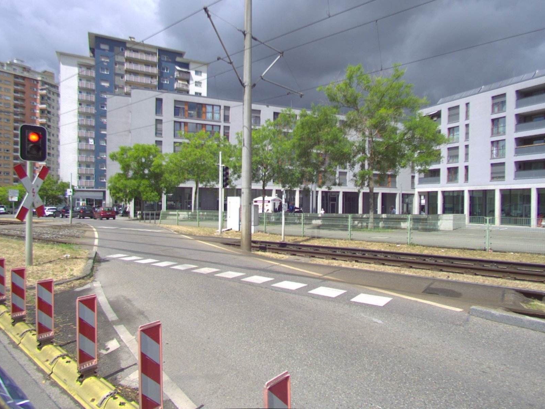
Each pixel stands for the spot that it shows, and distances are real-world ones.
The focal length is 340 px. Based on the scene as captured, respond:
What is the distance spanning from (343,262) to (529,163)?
43.7 meters

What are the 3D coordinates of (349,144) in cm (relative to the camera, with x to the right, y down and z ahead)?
(394, -300, 1739)

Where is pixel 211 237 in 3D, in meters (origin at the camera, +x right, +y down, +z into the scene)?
(-3.03, 1.59, 16.88)

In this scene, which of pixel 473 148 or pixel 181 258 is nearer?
pixel 181 258

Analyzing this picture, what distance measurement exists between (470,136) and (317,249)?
43370 millimetres

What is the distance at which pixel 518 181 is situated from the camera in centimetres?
4132

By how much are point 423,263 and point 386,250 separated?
261 centimetres

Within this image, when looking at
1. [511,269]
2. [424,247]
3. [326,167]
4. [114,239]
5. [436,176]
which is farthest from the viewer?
[436,176]

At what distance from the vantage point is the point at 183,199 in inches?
1918

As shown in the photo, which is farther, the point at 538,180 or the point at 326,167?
the point at 538,180

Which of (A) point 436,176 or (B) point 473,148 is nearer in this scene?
(B) point 473,148

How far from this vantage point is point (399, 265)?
9.19m

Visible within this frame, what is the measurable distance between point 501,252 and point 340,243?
565cm

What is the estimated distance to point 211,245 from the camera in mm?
12701

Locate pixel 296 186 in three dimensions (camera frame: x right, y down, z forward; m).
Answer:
(1.54, -1.15, 22.03)

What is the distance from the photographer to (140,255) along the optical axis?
1026 centimetres

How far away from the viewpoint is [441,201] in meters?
50.1

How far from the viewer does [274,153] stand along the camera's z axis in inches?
893

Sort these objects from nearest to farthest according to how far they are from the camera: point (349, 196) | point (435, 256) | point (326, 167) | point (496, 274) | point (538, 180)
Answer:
point (496, 274) < point (435, 256) < point (326, 167) < point (538, 180) < point (349, 196)

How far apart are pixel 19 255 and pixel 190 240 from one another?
6374mm

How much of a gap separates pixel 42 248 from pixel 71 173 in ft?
252

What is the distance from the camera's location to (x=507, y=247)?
12171 millimetres

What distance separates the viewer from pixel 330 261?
405 inches
